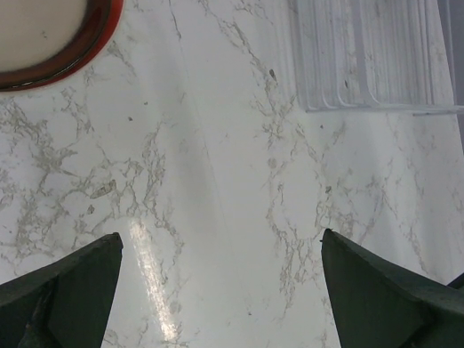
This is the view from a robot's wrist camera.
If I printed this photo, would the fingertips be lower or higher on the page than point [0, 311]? higher
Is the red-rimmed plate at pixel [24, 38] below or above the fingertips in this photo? above
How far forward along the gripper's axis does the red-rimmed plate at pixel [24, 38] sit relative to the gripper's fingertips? 180 mm
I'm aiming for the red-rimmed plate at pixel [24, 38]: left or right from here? left
